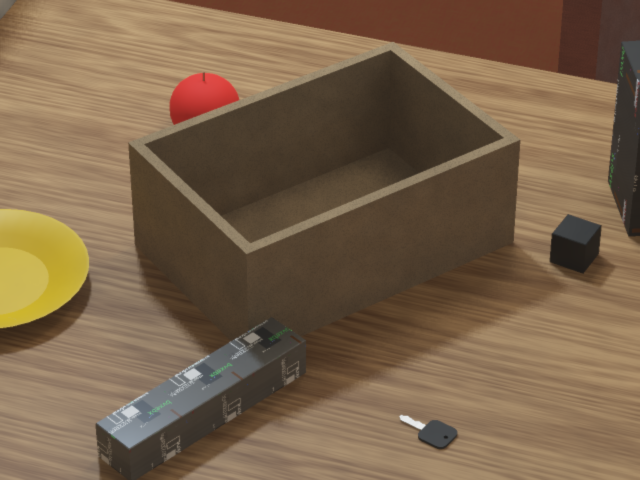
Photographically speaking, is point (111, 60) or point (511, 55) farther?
point (511, 55)

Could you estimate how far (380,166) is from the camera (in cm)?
223.4

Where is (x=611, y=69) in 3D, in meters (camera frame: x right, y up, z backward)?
(0.460, 0.269, -3.551)

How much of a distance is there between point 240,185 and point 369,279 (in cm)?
19.0

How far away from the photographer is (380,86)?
7.235 feet

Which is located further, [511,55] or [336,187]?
[511,55]

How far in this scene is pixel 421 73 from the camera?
84.82 inches

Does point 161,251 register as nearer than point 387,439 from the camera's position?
No

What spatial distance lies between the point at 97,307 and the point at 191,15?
1.652ft

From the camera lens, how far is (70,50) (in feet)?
7.889

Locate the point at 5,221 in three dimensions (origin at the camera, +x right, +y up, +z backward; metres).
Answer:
(-0.300, 0.018, -2.143)

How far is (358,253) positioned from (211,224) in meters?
0.140

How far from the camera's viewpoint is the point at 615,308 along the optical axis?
6.773 ft

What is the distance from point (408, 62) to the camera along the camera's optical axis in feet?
7.117

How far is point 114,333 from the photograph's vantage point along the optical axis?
2037 millimetres

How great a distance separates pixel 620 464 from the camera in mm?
1902

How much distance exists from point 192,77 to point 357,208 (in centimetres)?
33.6

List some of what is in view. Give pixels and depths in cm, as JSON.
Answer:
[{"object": "key", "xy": [433, 432], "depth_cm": 192.9}]
